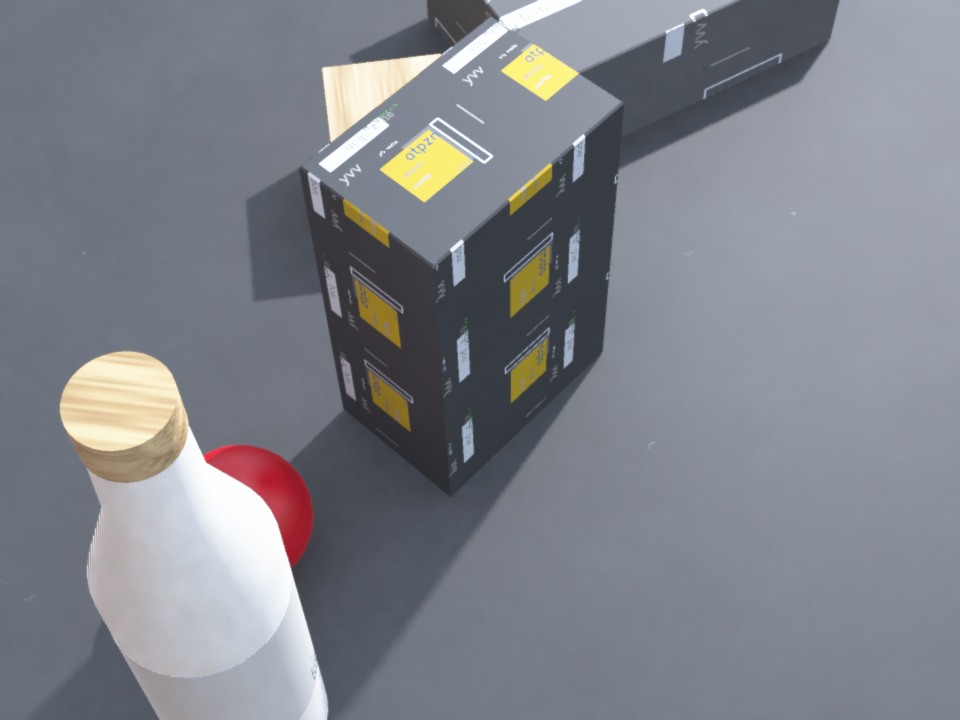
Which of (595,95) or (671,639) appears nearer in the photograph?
(595,95)

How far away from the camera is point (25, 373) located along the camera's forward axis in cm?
67.3

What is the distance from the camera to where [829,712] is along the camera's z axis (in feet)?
1.910

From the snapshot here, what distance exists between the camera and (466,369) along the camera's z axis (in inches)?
22.41

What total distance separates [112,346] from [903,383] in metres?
0.348

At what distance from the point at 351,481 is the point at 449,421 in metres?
0.074

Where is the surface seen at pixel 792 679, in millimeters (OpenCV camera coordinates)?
(121, 124, 590)

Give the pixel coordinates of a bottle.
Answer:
[185,557]

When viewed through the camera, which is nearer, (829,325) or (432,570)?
(432,570)

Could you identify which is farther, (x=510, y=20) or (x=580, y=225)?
(x=510, y=20)

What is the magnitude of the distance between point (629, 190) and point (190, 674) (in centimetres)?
34.7

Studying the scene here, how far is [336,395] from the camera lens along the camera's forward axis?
0.664 m

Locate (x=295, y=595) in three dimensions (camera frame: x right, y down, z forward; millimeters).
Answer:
(-61, 77, 501)

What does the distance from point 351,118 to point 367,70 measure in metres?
0.029

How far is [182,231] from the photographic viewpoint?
28.14 inches

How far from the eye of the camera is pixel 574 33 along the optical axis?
696mm

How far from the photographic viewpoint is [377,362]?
1.945 ft

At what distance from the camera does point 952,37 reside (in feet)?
2.534
